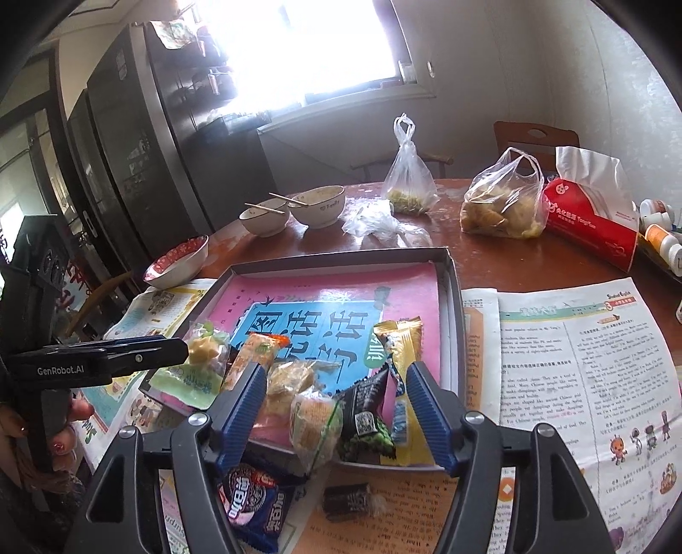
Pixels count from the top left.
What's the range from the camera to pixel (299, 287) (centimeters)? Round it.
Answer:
About 33 cm.
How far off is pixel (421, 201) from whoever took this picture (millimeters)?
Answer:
I'd say 422 mm.
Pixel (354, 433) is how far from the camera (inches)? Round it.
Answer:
6 in, roughly.
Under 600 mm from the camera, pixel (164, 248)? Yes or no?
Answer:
no
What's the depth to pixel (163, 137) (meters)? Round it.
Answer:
The depth is 0.65 m.
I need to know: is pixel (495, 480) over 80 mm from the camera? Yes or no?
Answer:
no
